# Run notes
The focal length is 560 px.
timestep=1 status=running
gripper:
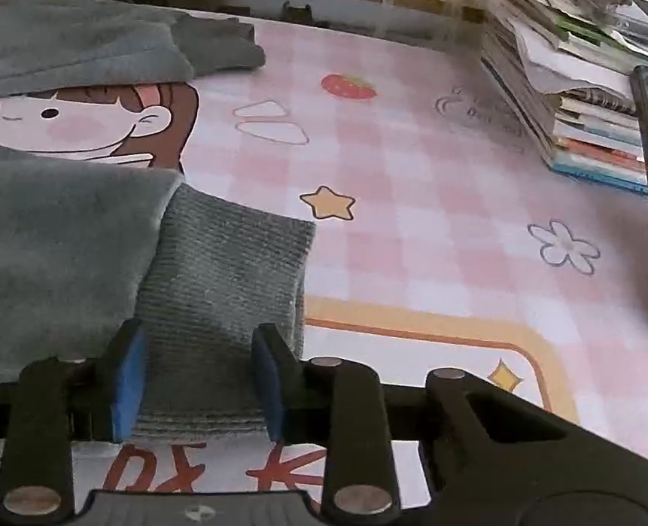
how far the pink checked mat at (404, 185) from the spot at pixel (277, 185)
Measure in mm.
66

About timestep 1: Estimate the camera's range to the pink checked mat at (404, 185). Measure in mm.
277

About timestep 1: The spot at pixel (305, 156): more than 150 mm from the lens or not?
yes

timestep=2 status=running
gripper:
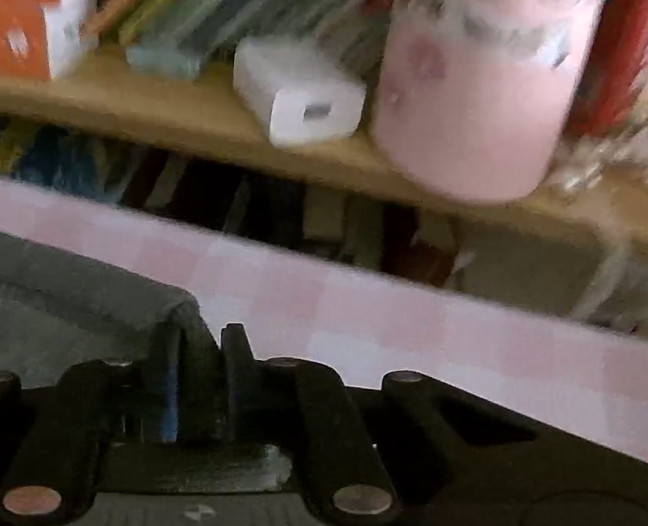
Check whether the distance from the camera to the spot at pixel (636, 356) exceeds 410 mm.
no

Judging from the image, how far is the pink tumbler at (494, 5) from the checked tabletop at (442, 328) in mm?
123

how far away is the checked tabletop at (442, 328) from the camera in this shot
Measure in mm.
224

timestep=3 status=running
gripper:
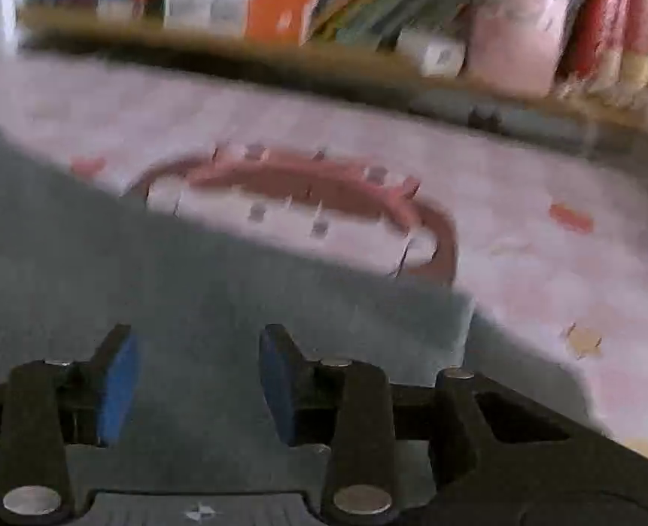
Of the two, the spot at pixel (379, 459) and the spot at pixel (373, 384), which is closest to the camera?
spot at pixel (379, 459)

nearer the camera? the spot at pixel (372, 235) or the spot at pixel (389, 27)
spot at pixel (372, 235)

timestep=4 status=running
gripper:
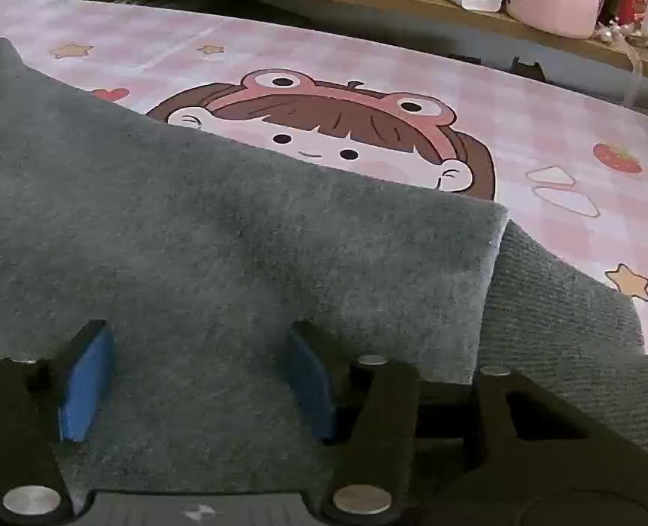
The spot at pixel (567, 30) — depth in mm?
405

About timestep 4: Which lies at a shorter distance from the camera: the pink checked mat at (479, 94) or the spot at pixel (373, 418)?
spot at pixel (373, 418)

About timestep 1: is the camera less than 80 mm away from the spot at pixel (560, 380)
no

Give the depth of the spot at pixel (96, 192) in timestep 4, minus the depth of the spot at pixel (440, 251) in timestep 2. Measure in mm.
-184

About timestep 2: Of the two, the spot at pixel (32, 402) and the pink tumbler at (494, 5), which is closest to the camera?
spot at pixel (32, 402)

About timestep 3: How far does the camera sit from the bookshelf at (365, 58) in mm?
497

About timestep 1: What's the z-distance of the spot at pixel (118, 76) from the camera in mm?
299

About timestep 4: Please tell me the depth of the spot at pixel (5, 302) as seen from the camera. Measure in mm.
131

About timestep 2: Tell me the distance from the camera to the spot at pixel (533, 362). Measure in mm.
219

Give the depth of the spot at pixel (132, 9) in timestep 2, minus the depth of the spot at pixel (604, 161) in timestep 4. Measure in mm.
-68

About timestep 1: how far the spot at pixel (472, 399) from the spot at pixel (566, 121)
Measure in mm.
272

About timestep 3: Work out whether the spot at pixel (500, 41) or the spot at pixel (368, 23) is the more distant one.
spot at pixel (368, 23)

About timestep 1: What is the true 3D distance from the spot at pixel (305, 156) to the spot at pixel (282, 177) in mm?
25

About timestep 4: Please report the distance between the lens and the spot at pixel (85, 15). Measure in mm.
441

